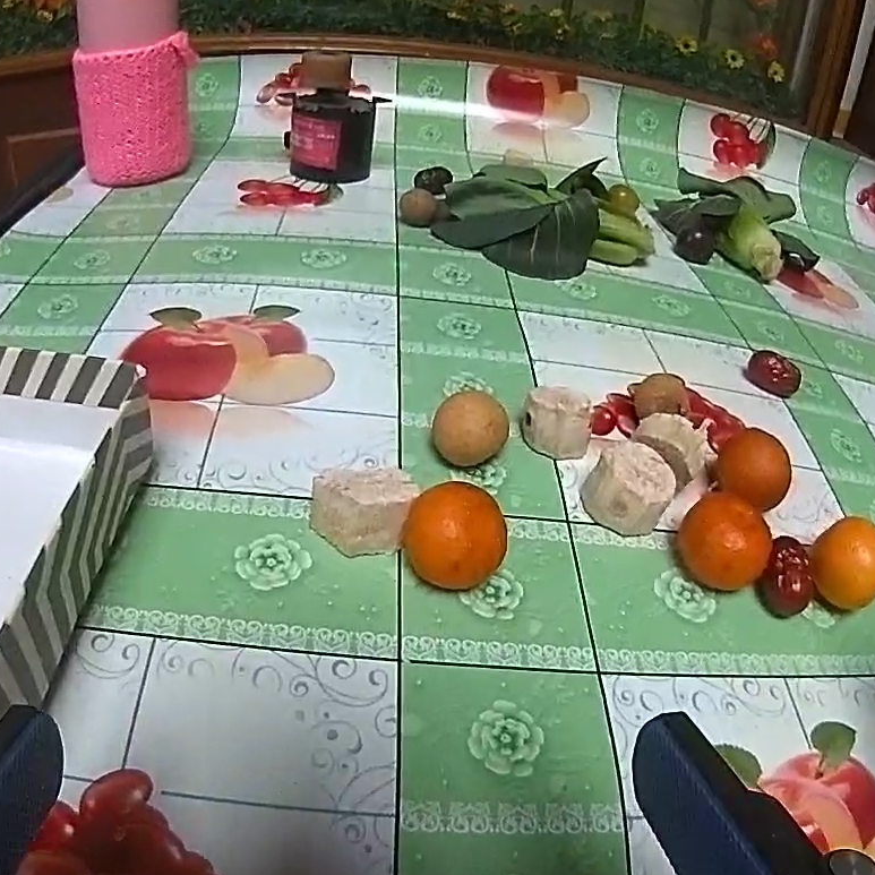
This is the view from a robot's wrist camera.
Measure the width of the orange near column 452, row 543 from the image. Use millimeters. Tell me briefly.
30 mm or so.
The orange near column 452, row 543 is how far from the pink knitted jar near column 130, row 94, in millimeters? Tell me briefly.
Looks like 377 mm.
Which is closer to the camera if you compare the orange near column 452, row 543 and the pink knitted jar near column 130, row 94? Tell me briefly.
The orange is nearer.
